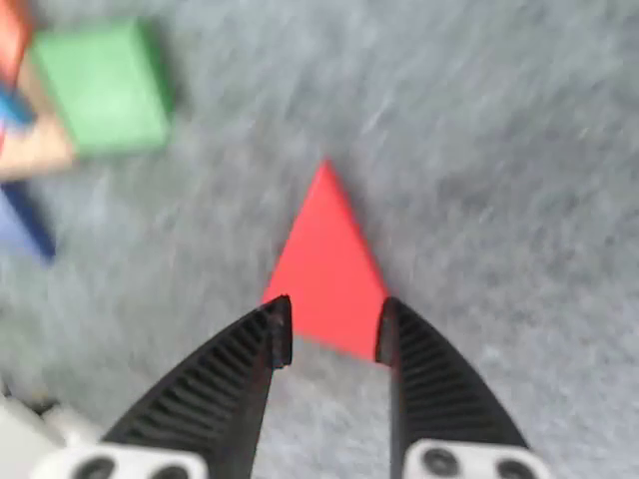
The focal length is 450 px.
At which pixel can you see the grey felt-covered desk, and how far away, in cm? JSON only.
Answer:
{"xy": [518, 149], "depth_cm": 13.2}

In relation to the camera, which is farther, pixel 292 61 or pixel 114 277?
pixel 114 277

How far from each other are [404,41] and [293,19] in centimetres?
3.1

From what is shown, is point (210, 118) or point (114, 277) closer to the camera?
point (210, 118)

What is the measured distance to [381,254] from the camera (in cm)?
15.8

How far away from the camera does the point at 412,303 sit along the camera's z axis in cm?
16.7

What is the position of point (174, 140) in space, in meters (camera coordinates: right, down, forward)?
(-0.045, -0.030, 0.146)

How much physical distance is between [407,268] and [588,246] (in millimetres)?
57

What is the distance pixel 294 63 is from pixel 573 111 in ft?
0.257

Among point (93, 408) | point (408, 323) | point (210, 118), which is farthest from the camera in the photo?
point (93, 408)

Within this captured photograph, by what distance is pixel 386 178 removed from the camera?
5.62 inches

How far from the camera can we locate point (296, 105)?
134 millimetres

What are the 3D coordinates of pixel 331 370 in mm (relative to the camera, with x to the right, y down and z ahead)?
(7, 57, 191)

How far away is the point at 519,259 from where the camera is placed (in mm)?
151

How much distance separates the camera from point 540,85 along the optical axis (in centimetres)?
12.3

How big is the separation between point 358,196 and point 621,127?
2.97 inches

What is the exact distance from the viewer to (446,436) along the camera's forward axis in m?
0.080

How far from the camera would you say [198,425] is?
83 mm
